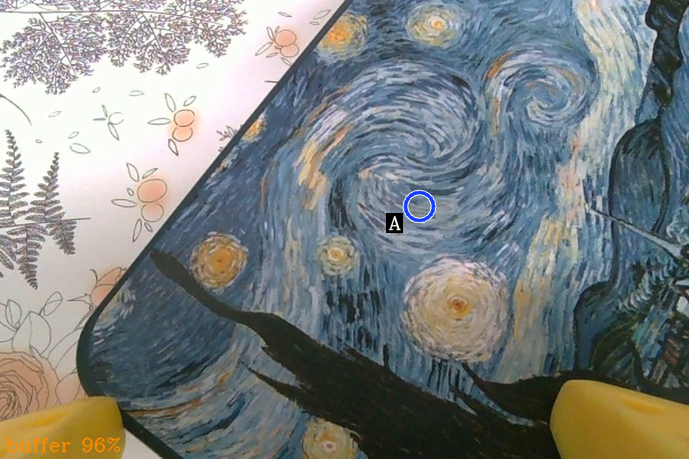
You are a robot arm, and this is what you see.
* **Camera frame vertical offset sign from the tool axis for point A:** Up
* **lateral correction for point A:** Right 2 centimetres
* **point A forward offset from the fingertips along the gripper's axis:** 4 centimetres
